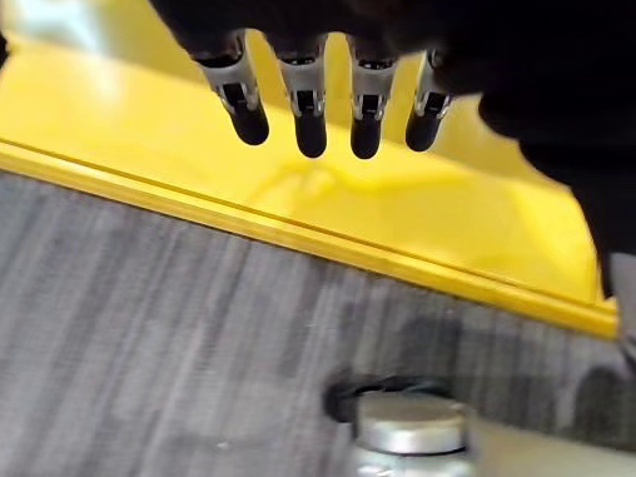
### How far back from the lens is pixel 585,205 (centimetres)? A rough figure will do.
It's about 8 cm away.

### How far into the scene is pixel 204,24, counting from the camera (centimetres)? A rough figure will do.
About 8 cm.

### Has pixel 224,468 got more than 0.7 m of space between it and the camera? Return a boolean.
false

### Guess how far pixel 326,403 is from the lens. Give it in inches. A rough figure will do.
About 22 in from the camera.

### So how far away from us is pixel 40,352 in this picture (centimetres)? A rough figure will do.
Its depth is about 55 cm.

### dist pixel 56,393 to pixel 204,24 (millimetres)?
They're about 614 mm apart.

